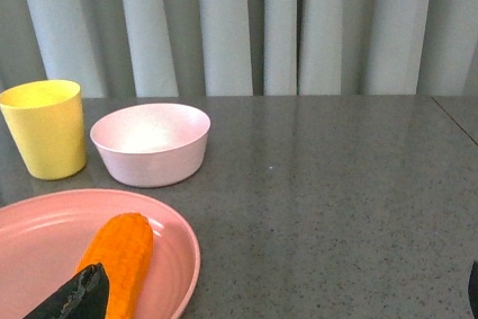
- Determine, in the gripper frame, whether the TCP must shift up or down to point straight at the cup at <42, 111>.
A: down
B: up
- A
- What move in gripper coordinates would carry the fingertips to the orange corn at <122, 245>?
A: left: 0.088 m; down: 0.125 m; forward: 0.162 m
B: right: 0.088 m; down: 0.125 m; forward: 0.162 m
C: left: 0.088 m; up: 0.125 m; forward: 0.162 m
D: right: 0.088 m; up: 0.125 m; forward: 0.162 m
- A
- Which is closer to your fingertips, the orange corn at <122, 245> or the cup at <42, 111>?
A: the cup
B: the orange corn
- B
